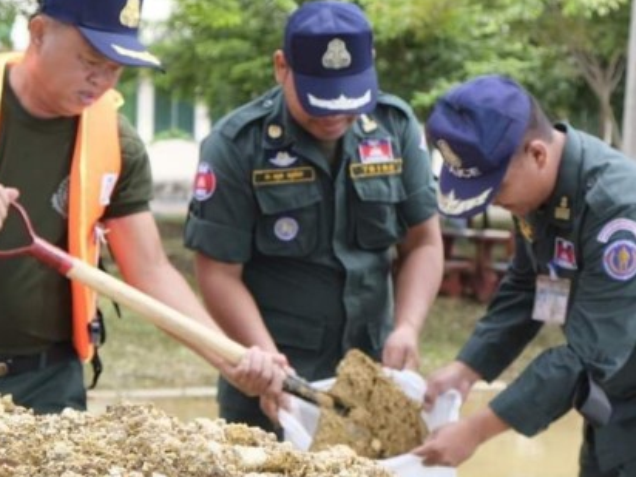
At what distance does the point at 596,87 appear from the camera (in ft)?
69.4

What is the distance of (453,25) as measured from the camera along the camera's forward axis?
61.1 ft

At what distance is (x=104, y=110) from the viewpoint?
445 centimetres

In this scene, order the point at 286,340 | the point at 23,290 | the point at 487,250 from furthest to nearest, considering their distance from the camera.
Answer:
the point at 487,250
the point at 286,340
the point at 23,290

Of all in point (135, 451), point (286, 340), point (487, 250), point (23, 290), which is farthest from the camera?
point (487, 250)

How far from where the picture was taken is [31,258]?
4.33m

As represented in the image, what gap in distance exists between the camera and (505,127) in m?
3.97

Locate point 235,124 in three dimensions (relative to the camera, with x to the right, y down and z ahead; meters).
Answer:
(-0.23, -0.31, 5.00)

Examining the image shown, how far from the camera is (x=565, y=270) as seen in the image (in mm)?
4297

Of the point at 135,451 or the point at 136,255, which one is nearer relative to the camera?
the point at 135,451

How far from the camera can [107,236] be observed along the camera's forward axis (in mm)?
4604

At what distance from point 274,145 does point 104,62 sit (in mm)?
835

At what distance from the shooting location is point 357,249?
16.8 ft

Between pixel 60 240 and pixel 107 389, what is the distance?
808 cm

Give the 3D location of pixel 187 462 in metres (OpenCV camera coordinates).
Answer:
(-0.19, 0.32, 2.66)

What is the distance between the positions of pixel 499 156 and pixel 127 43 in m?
0.90

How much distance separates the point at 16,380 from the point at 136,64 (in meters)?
0.84

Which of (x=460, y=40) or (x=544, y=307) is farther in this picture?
(x=460, y=40)

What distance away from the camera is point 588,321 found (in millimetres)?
4095

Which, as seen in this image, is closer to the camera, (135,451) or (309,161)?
(135,451)

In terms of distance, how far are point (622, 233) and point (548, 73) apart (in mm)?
19907

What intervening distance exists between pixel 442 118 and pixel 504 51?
722 inches

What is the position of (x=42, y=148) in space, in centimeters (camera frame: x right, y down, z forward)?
(-65, -21, 434)
